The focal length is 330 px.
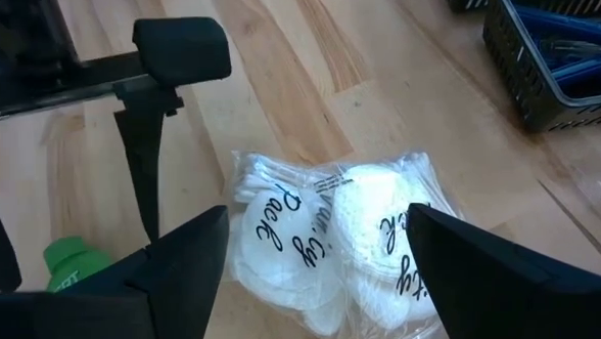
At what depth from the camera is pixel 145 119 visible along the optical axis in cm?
14.7

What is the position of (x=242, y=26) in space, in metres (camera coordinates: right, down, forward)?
(-0.050, -0.125, 0.287)

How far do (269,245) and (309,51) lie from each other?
0.165m

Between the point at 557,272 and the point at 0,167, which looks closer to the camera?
the point at 557,272

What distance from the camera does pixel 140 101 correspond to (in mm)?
147

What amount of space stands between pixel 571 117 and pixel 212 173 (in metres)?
0.214

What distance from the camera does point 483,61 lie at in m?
0.241

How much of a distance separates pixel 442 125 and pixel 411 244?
5.59 inches

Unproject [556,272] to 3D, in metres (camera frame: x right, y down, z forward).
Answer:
(0.048, 0.019, 0.063)

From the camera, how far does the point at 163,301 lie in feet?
0.204

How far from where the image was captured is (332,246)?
0.544 feet

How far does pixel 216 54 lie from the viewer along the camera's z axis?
0.477 ft

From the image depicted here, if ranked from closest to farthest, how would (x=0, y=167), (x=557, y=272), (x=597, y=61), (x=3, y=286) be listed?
(x=557, y=272) → (x=3, y=286) → (x=597, y=61) → (x=0, y=167)

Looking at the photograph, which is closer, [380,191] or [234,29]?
[380,191]

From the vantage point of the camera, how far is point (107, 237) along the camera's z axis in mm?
217

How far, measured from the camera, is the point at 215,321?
18.7cm

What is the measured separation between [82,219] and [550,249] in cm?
29.0
